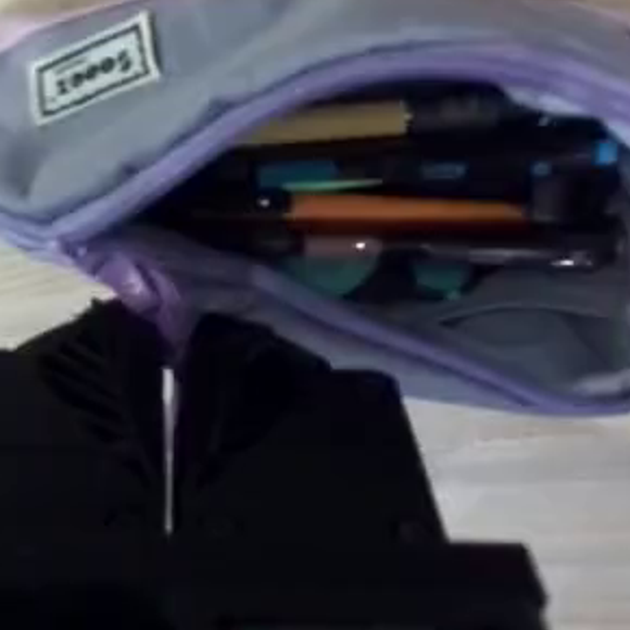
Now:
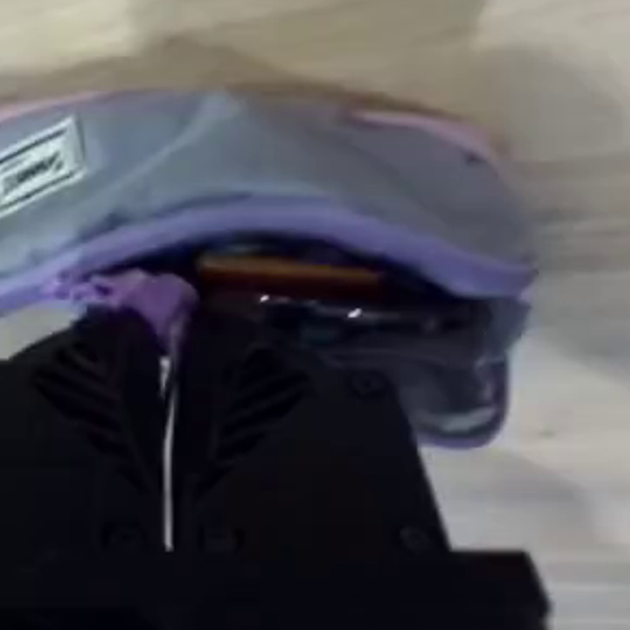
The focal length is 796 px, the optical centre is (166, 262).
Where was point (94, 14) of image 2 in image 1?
out of view
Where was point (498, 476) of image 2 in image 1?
out of view
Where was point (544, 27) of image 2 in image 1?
out of view
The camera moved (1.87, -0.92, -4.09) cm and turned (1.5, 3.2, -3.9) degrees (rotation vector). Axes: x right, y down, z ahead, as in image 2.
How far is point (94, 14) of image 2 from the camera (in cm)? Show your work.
In image 1: out of view, so can't triangulate
Depth by eye ≈ 28.9 cm
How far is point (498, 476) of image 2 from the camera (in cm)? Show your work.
In image 1: out of view, so can't triangulate
Depth by eye ≈ 34.3 cm
